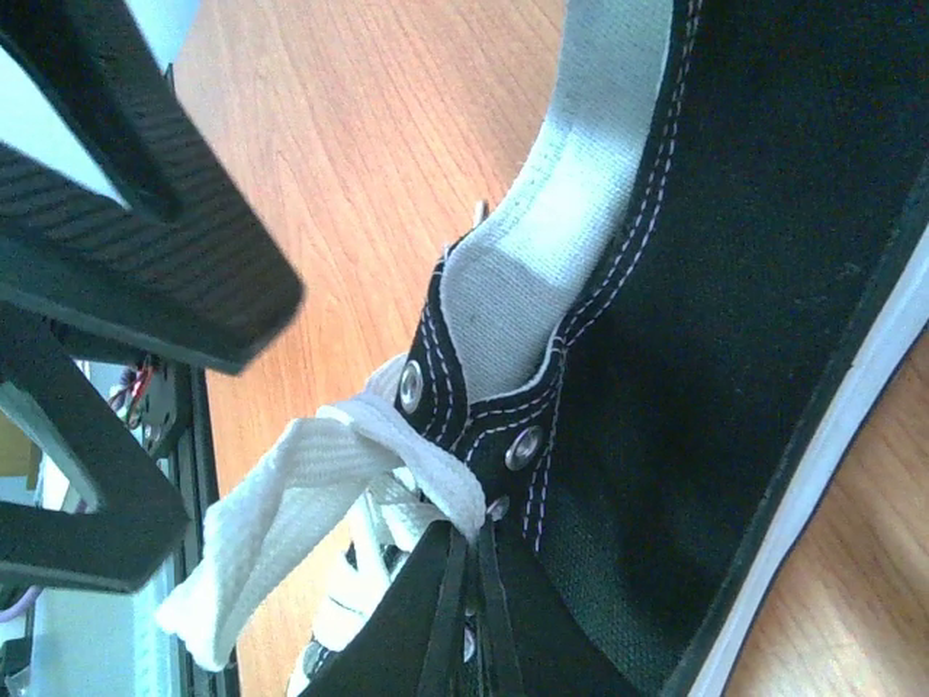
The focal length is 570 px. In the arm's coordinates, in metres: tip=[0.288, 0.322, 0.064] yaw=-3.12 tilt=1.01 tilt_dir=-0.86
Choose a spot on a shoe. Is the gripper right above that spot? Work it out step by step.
Shoe: at (588, 468)
Spot straight below the gripper: (567, 542)
Gap right in the image ~ 0.006 m
Gap up in the image ~ 0.014 m
Image right, in the arm's axes = (cos(yaw), sin(yaw)) = (cos(-3.12), sin(-3.12)) = (-1.000, -0.022)
Image up, in the arm's axes = (-sin(yaw), cos(yaw)) = (0.022, -1.000)
Move = gap right * image right + gap up * image up = 0.006 * (-1.000, -0.022) + 0.014 * (0.022, -1.000) = (-0.006, -0.014) m
Goal = tip + move = (0.288, 0.322) + (-0.006, -0.014) = (0.282, 0.308) m
Distance to move = sqrt((-0.006)**2 + (-0.014)**2) = 0.015 m
Lined up (within 0.02 m)? 0.015 < 0.02, so yes
